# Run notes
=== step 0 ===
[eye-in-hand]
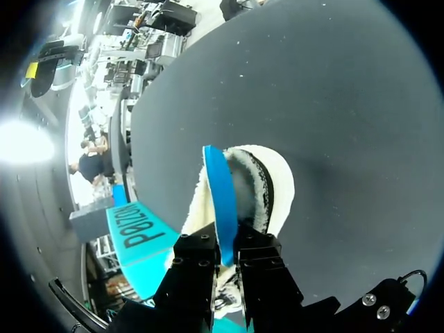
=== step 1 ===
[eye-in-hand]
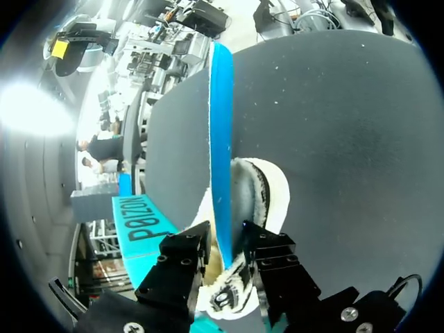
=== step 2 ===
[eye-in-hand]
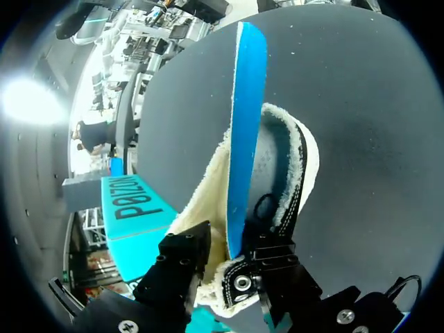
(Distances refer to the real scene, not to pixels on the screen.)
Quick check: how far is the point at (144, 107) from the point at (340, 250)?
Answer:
638mm
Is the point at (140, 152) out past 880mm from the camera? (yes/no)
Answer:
No
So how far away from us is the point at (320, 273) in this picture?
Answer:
103mm
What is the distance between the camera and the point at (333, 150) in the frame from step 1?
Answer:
110mm
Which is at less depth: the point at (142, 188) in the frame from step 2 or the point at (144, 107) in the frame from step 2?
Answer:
The point at (142, 188) in the frame from step 2
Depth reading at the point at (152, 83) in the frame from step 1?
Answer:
2430mm
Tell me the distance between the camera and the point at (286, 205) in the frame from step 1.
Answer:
142mm
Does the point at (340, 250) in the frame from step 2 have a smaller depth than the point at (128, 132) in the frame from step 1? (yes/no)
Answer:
Yes
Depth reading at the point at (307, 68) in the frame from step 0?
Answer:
91mm
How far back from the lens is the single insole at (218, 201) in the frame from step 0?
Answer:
83mm
